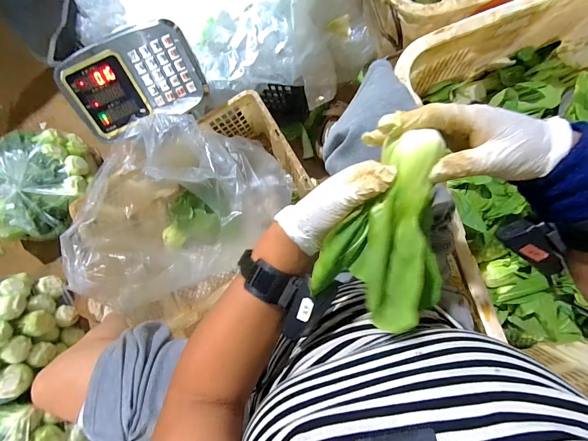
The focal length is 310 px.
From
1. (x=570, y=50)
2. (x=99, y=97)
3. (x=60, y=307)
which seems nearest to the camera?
(x=99, y=97)

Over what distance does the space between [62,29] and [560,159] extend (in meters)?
0.990

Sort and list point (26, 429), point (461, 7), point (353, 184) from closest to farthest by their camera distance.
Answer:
point (353, 184)
point (461, 7)
point (26, 429)

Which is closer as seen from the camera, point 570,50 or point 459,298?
point 459,298

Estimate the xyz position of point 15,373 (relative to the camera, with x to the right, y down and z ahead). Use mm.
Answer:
(-669, 368, 741)

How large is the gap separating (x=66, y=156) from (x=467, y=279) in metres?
0.985

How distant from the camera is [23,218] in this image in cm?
78.3

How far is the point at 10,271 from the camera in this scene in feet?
2.945

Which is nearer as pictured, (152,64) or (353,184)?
(353,184)

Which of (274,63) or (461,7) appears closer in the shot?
(461,7)

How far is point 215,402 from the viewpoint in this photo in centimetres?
29.4

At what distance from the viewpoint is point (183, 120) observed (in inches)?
19.93

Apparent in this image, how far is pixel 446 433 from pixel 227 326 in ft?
0.676

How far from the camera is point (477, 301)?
468 millimetres

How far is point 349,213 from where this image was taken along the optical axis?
0.930ft

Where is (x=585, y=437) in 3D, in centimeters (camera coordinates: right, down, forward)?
(15.9, 11.9, 16.9)

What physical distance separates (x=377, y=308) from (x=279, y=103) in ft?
2.275

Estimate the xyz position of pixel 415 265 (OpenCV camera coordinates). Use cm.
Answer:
(9.4, 3.5, 24.0)

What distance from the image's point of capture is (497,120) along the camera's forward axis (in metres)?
0.256

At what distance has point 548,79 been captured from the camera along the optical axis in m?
0.624

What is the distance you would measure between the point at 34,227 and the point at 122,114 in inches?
18.35

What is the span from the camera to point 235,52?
0.626 m

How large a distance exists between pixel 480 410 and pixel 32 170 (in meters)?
1.028
